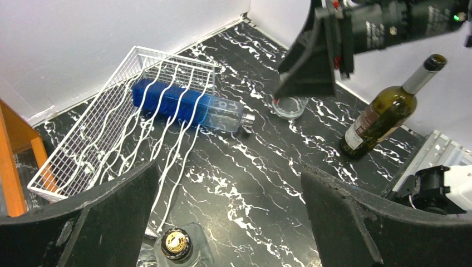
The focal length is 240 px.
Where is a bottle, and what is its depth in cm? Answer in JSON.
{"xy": [392, 107], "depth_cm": 46.7}
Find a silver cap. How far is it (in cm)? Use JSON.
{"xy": [248, 119], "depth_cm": 59.5}
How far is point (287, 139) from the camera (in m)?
0.64
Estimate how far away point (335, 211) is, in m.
0.10
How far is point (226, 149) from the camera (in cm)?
60.6
